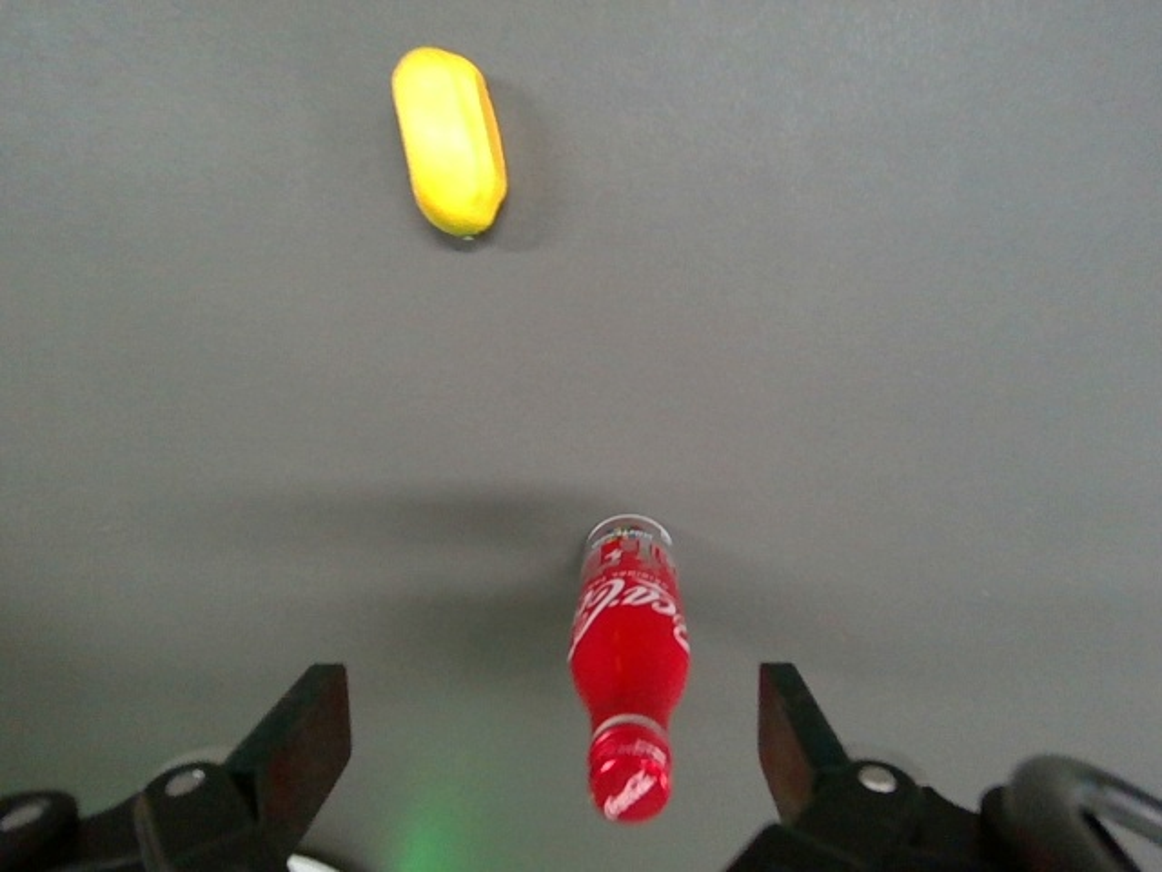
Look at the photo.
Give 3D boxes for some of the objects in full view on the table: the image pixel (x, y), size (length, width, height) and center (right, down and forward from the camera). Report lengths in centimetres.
1. red coca-cola bottle: [629, 654]; [4.4, 2.5, 20.2]; [2.1, 7.4, 29.6] cm

